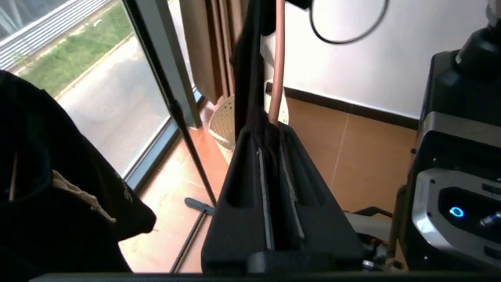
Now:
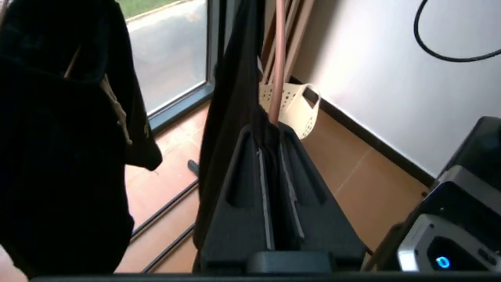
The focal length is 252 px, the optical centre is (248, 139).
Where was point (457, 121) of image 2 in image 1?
[414, 61]
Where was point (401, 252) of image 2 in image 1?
[415, 219]
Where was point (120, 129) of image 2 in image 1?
[97, 213]
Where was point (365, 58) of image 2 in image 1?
[309, 36]
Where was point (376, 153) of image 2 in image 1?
[355, 117]
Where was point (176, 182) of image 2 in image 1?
[181, 224]
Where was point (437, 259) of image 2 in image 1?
[451, 211]
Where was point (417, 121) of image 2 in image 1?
[379, 74]
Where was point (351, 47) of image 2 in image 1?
[292, 31]
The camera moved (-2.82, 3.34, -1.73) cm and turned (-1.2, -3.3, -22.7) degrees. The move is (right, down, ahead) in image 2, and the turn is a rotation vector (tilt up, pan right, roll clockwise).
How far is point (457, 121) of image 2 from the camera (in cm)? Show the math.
Match in image 1: (414, 61)
Lens distortion: small
Without the rotation = (414, 61) rotated by (1.2, 3.3, 22.7) degrees = (456, 128)
Disparity in y = 128 - 121 = 7 px, too small to triangulate
Depth by eye ≈ 121.0 cm
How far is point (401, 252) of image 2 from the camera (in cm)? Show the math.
Match in image 1: (415, 219)
Lens distortion: small
Without the rotation = (415, 219) rotated by (1.2, 3.3, 22.7) degrees = (390, 279)
Disparity in y = 279 - 252 = 27 px
Pixels from centre = 279 - 139 = 140 px
Depth = (focal length · move down - pixels from centre · move ahead) / disparity = (252 · 3.34 - 140 · (-1.73)) / 27 = (841.68 - (-242.2)) / 27 = 1083.88 / 27 = 40.1 cm
